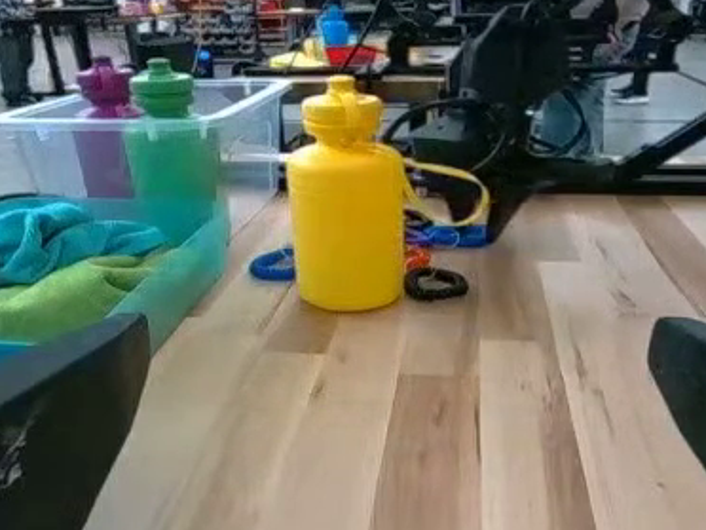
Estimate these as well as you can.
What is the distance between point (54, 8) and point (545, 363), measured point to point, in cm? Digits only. 402.0
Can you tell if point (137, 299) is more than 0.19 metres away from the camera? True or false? true
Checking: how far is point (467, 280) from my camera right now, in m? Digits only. 0.549
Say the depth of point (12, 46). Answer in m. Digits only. 3.659
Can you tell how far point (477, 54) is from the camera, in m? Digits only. 0.486
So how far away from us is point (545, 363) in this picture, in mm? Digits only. 431
